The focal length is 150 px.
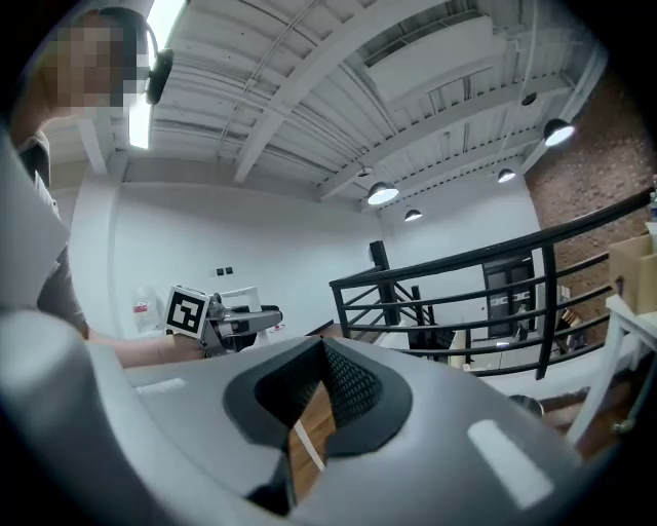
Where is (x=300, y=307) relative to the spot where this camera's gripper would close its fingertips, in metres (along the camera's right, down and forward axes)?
(-0.428, 0.789, 2.462)

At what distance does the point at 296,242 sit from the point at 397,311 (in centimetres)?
202.1

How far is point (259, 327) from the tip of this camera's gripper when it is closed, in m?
0.179

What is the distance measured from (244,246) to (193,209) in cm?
87.8

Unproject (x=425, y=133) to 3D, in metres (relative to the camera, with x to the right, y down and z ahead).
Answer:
(1.578, -1.986, 1.782)

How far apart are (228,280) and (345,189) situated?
3427 mm

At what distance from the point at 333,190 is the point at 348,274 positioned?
198.8 centimetres

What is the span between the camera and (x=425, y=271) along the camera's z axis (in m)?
0.812

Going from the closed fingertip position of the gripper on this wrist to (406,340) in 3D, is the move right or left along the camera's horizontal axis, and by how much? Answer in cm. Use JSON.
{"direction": "right", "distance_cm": 119.8}

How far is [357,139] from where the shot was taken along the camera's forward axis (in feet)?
7.069

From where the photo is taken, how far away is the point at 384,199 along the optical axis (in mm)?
2462

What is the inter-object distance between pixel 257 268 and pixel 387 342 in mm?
2020

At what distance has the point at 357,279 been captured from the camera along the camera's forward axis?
114.5 cm

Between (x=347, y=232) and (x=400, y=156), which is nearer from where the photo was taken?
(x=400, y=156)

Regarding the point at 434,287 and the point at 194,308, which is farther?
the point at 434,287

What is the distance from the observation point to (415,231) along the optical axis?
17.137ft

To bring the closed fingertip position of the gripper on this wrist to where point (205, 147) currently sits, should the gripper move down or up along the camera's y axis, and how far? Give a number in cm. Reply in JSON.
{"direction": "up", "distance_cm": 154.8}

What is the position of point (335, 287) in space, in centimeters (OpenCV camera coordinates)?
(8.1, 24.1, 129.0)

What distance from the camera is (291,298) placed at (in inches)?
97.61

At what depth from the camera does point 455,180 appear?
3.994 m

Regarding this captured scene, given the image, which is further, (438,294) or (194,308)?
(438,294)

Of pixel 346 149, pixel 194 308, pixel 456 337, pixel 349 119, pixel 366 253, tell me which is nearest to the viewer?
pixel 194 308

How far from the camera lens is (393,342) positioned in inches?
66.65

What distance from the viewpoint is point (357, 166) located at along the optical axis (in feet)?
8.853

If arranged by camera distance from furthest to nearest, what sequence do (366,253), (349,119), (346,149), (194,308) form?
(366,253) → (346,149) → (349,119) → (194,308)

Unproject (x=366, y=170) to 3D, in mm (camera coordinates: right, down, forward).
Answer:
(654, -1402, 2206)

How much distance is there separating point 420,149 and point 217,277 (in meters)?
4.326
